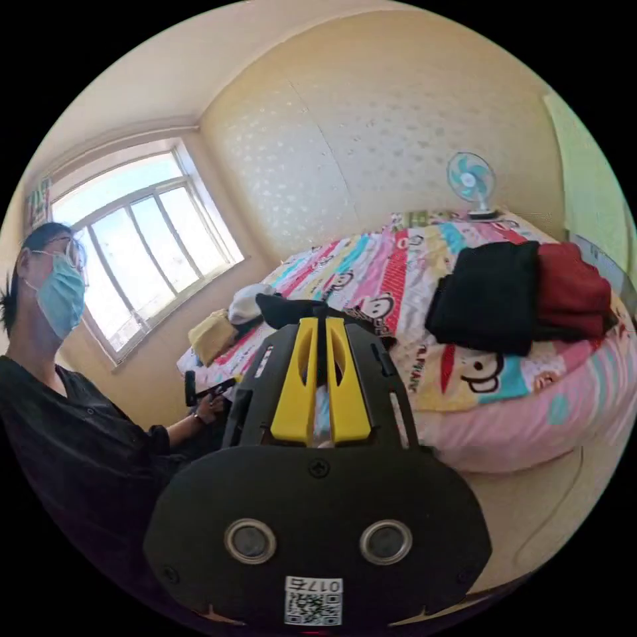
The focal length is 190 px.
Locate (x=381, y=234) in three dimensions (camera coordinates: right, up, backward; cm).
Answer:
(65.1, 89.5, -167.0)

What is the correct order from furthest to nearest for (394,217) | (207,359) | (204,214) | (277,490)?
1. (204,214)
2. (394,217)
3. (207,359)
4. (277,490)

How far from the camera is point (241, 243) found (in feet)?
8.16

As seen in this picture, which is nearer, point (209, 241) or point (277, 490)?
point (277, 490)

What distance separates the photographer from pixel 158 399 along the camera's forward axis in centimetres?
151.8

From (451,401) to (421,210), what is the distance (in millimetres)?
1948

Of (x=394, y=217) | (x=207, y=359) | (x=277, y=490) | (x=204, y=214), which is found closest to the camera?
(x=277, y=490)

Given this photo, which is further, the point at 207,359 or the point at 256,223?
the point at 256,223

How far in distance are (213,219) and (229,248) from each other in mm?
522

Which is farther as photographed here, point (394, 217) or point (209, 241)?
point (209, 241)

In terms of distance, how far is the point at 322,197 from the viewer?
74.23 inches

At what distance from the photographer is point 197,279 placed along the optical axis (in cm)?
217.0

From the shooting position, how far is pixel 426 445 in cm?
30.3

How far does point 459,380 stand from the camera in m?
0.34

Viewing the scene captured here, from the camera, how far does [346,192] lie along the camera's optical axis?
1.74m

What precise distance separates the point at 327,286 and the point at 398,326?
634 mm

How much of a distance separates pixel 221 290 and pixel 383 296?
7.001 feet

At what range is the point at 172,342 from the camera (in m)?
1.74

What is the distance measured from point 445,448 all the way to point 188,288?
2715 mm

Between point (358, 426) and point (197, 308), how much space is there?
2435mm

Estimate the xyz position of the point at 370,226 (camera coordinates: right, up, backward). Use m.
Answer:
(0.620, 1.109, -1.898)

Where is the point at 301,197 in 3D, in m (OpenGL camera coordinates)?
(-0.178, 1.561, -1.984)

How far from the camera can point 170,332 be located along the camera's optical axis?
173.3 centimetres
